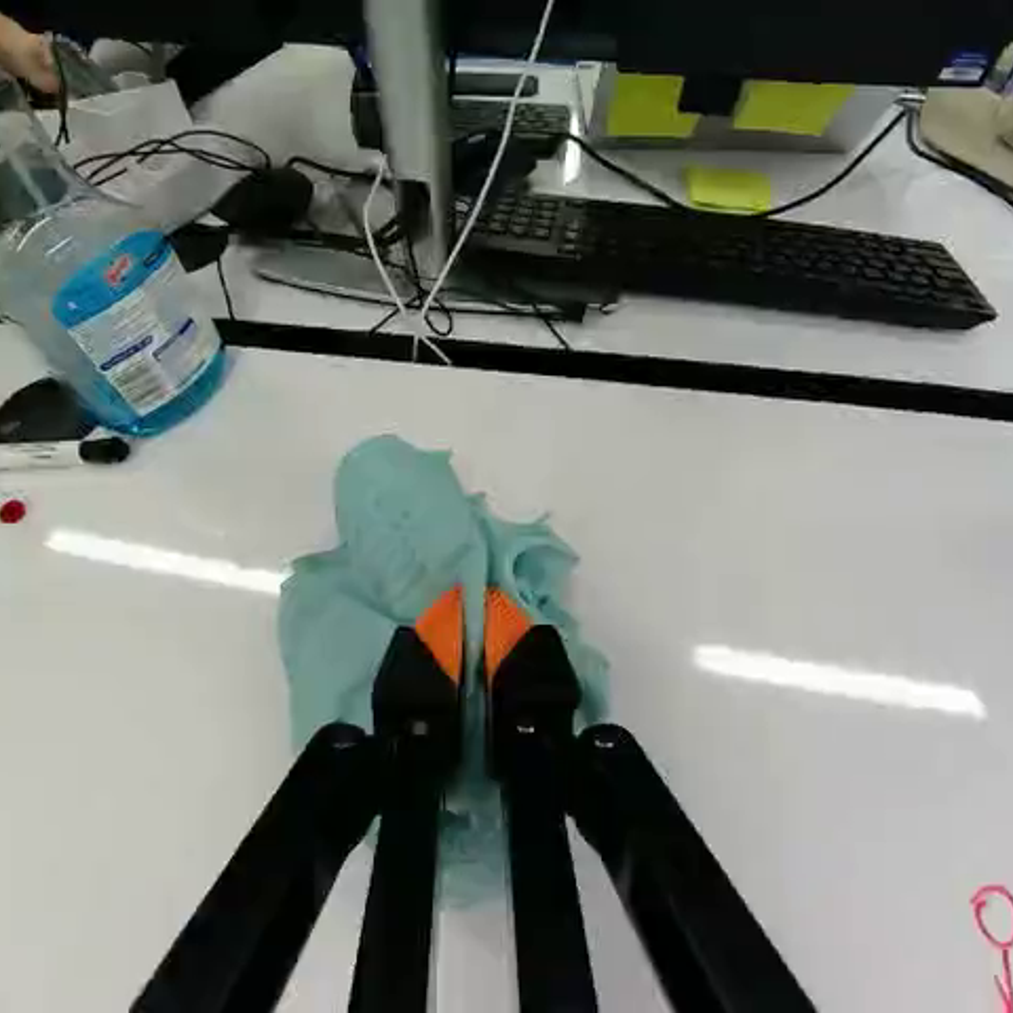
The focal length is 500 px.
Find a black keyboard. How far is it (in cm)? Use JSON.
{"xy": [718, 258], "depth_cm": 41.9}
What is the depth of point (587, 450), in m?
0.358
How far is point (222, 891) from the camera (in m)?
0.090
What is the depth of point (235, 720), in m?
0.263
